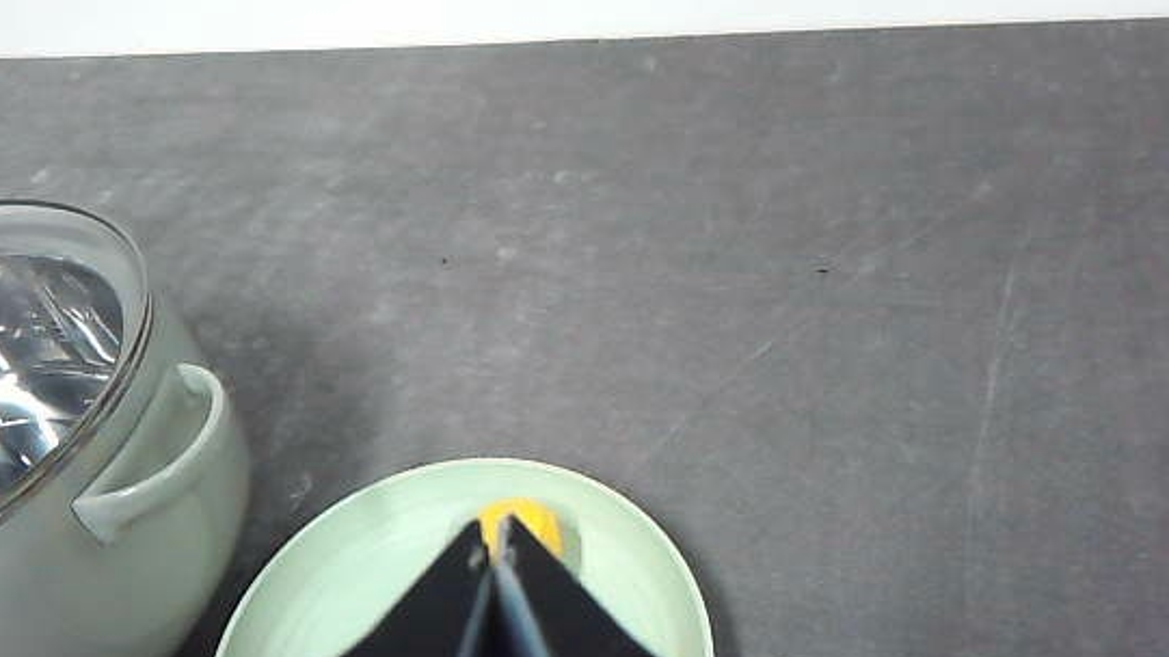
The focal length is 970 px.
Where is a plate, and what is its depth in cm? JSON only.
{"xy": [331, 584], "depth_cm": 43.3}
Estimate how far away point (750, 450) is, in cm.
45.8
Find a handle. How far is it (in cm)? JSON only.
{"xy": [104, 511], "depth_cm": 34.3}
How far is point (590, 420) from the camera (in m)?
0.488
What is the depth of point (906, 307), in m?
0.506
